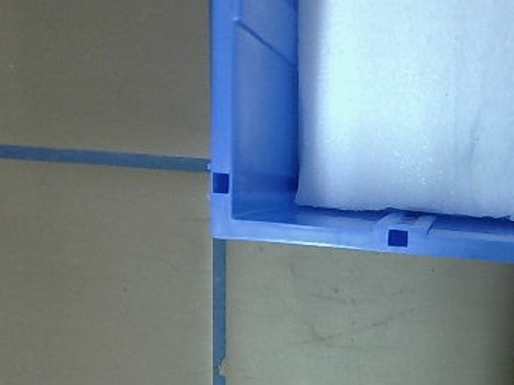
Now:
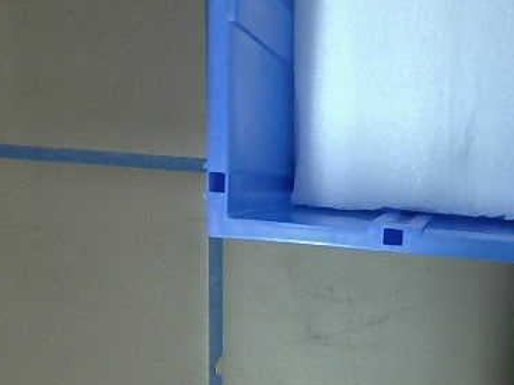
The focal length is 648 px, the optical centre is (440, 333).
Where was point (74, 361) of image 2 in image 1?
[78, 362]
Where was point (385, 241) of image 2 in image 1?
[390, 242]
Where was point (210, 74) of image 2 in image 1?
[214, 75]
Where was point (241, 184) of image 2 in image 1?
[245, 185]
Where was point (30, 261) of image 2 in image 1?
[33, 261]
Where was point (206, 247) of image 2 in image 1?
[210, 248]
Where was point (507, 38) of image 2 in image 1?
[513, 37]
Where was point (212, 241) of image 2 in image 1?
[216, 242]
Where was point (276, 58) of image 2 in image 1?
[280, 58]
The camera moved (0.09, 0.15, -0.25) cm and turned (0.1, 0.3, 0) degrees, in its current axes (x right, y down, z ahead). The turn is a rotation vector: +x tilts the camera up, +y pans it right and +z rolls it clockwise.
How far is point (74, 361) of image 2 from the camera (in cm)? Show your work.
In image 1: (78, 362)
Lens distortion: small
Without the rotation = (78, 362) rotated by (-0.1, -0.3, 0) degrees = (74, 363)
Shift in y = 363 − 361 = 2 px, too small to triangulate
Estimated depth ≈ 49.8 cm
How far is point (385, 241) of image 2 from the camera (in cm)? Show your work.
In image 1: (390, 242)
Lens distortion: small
Without the rotation = (390, 242) rotated by (-0.1, -0.3, 0) degrees = (387, 243)
Shift in x = 387 − 385 = 2 px, too small to triangulate
Estimated depth ≈ 33.2 cm
